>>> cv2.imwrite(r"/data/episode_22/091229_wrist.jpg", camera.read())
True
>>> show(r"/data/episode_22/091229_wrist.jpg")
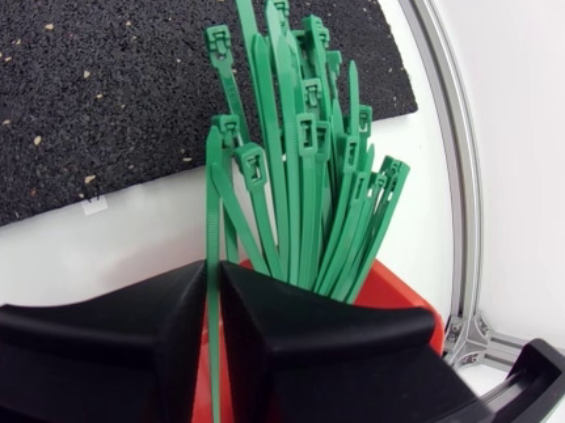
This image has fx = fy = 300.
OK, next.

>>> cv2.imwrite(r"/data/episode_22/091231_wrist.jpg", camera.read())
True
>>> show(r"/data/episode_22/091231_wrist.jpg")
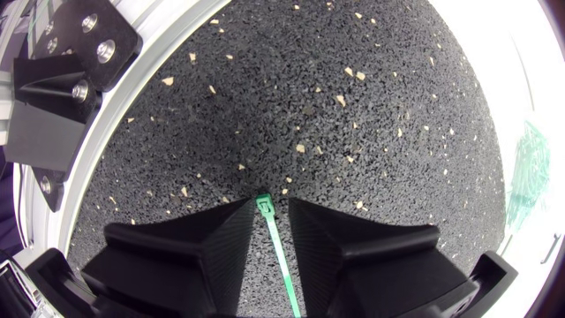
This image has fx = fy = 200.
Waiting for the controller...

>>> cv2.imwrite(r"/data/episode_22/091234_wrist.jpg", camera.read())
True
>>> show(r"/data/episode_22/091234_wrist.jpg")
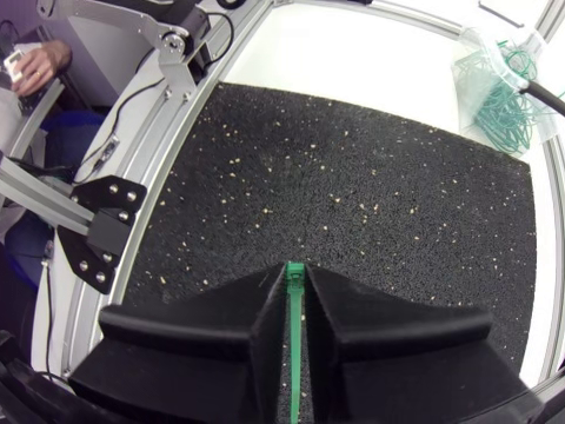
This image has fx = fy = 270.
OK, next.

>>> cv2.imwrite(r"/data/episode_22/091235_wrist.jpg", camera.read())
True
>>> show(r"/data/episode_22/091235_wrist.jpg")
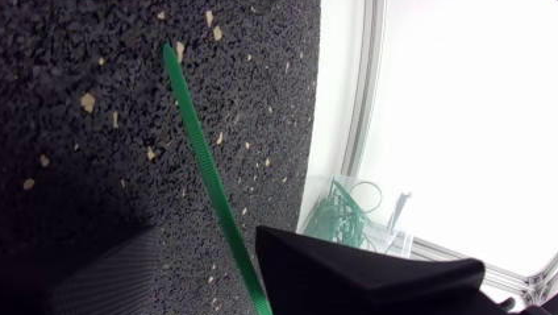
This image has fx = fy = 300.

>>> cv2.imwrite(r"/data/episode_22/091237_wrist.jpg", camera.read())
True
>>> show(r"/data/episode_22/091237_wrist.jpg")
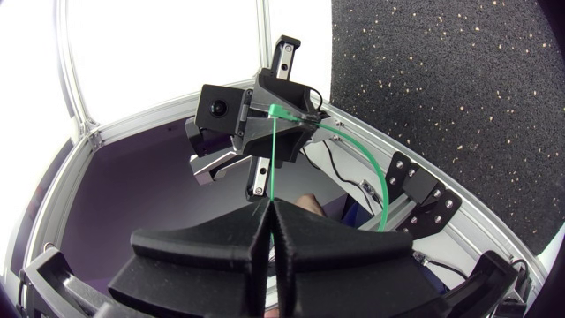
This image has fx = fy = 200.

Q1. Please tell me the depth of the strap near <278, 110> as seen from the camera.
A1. 10 cm

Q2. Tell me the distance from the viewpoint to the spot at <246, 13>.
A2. 62 cm

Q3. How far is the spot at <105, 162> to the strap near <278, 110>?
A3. 284 cm

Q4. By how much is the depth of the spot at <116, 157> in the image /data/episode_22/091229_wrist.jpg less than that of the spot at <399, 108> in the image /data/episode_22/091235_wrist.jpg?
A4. 48 cm

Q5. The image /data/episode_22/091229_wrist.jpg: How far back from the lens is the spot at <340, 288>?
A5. 14 cm

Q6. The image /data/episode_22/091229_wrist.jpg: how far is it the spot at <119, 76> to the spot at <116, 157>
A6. 5 cm

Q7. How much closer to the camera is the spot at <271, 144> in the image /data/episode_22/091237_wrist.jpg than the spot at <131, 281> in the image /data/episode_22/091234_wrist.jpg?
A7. 15 cm

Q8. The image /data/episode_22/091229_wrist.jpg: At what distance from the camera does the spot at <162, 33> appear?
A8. 15 cm

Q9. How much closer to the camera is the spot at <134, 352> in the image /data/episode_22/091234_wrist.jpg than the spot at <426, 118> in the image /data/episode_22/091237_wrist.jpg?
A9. 22 cm

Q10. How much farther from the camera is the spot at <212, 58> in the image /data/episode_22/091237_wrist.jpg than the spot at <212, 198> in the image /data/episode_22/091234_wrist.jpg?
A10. 32 cm

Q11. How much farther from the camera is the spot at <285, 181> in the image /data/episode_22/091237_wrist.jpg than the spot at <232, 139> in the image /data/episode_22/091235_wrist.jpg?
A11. 160 cm

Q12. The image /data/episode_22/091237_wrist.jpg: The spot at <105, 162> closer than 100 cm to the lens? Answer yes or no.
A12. No

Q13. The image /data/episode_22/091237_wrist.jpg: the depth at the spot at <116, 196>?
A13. 149 cm

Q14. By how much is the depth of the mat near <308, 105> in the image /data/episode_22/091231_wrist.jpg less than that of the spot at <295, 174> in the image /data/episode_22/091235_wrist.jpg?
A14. 16 cm

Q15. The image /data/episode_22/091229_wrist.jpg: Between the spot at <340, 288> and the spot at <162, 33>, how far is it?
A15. 18 cm

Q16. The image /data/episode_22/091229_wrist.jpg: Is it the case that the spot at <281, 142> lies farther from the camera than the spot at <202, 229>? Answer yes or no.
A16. No

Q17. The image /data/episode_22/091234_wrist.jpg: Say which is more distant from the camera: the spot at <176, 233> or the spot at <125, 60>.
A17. The spot at <125, 60>

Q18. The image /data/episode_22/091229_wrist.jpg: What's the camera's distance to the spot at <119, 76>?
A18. 14 cm

